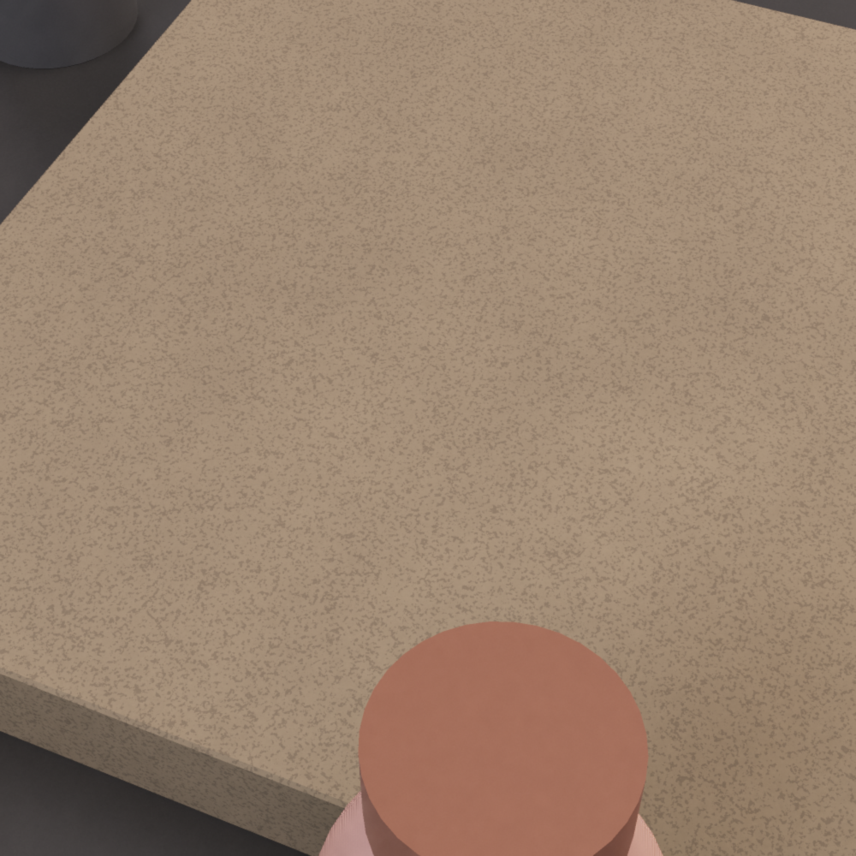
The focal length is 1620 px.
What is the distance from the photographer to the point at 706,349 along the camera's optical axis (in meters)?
0.344

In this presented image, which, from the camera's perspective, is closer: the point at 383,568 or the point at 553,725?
the point at 553,725

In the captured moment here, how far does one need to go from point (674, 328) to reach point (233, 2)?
0.512ft

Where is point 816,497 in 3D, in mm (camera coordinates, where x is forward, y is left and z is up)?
(318, -76, -14)

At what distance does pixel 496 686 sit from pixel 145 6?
34.1 cm

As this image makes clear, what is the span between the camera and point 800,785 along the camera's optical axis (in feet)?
0.915

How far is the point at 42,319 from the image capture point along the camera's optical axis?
1.148 feet

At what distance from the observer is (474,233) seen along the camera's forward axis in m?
0.367

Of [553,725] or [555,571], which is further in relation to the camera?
[555,571]

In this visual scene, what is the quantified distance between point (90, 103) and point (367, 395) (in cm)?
15.3

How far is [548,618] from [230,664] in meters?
0.059

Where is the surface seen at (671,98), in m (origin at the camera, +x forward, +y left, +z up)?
(0.397, -0.060, 0.081)

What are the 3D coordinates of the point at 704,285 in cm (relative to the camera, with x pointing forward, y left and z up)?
(35.6, -6.1, 3.1)

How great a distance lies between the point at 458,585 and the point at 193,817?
0.066 m

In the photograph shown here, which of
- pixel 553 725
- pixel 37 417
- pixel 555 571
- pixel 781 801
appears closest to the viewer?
pixel 553 725

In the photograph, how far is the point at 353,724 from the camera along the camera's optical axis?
287mm

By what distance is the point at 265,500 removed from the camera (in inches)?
12.54

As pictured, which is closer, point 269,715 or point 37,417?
point 269,715

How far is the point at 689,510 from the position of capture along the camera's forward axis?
0.317 metres

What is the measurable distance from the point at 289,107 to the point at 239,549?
132mm

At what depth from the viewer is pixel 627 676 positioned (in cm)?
29.3

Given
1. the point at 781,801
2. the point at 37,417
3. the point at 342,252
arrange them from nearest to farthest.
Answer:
1. the point at 781,801
2. the point at 37,417
3. the point at 342,252

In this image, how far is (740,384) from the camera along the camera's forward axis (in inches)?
13.28
